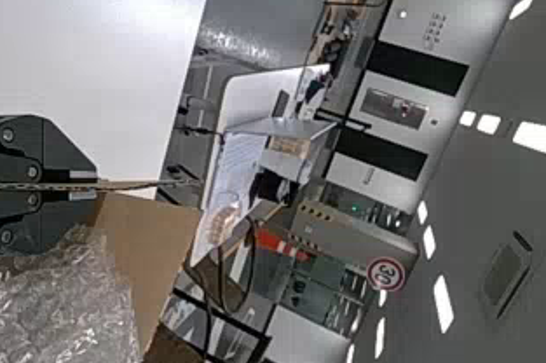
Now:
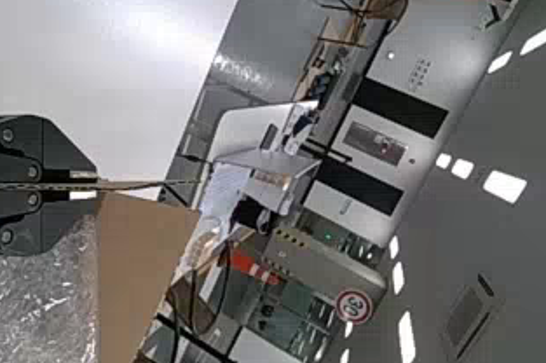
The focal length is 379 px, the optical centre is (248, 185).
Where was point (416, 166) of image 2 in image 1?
[438, 127]
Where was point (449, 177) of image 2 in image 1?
[475, 134]
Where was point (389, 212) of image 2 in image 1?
[414, 177]
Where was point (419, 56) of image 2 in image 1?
[433, 12]
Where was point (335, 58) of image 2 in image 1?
[344, 22]
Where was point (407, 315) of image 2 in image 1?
[441, 278]
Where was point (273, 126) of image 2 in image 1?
[283, 92]
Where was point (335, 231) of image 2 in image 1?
[361, 201]
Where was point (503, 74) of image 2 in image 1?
[525, 18]
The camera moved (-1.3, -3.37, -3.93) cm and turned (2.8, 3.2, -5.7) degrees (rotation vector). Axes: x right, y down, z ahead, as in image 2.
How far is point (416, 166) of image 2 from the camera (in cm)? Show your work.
Same point in image 1: (438, 127)
Lens distortion: small
Corrected for the turn = (438, 127) rotated by (-2.8, -3.2, 5.7) degrees = (415, 165)
Disparity in x = 415 - 416 = -1 px, too small to triangulate
Depth by eye ~ 979.7 cm
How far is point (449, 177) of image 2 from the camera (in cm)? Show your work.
Same point in image 1: (475, 134)
Lens distortion: small
Corrected for the turn = (475, 134) rotated by (-2.8, -3.2, 5.7) degrees = (449, 175)
Disparity in y = 175 - 177 = -2 px, too small to triangulate
Depth by eye ~ 756.8 cm
